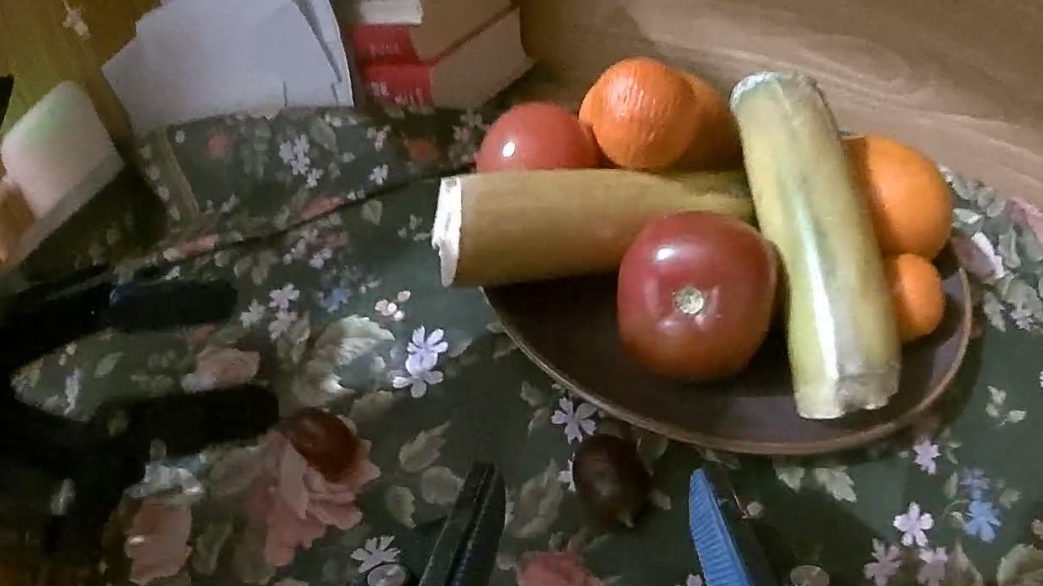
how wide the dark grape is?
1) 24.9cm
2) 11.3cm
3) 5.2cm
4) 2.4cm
4)
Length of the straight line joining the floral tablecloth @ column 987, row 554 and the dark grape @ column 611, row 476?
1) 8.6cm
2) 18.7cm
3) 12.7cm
3)
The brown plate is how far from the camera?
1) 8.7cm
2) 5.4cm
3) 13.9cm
3)
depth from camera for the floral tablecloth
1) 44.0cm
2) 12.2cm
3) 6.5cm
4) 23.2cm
2)
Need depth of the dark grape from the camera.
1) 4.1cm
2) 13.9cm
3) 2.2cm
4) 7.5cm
2)
